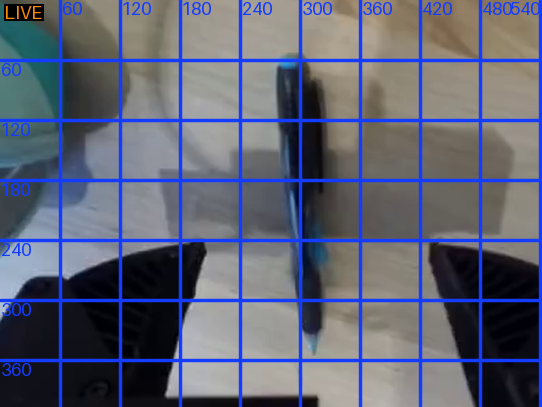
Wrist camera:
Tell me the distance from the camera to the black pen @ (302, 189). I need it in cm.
The z-distance from the camera to the black pen @ (302, 189) is 20.6 cm.
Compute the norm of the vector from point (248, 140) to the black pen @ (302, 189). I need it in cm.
The 3D distance between point (248, 140) and the black pen @ (302, 189) comes to 3.0 cm.
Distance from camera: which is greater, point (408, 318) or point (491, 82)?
Of point (408, 318) and point (491, 82), the more distant from the viewpoint is point (408, 318).
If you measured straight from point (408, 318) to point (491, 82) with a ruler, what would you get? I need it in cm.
Going straight from point (408, 318) to point (491, 82) covers 11.8 cm.
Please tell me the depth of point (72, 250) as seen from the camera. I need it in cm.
The camera's distance to point (72, 250) comes out to 25.5 cm.
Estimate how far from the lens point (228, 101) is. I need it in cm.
In this image, the depth of point (228, 101) is roughly 20.2 cm.
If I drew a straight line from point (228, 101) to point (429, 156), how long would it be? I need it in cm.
Straight-line distance, point (228, 101) to point (429, 156): 8.3 cm.
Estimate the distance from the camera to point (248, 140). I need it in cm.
The distance between the lens and point (248, 140) is 20.9 cm.
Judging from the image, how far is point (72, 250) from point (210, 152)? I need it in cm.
Measured point to point, point (72, 250) and point (210, 152) are 9.3 cm apart.
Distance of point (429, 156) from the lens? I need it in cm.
Point (429, 156) is at a depth of 19.8 cm.
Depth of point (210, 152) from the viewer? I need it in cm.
In this image, the depth of point (210, 152) is roughly 21.5 cm.
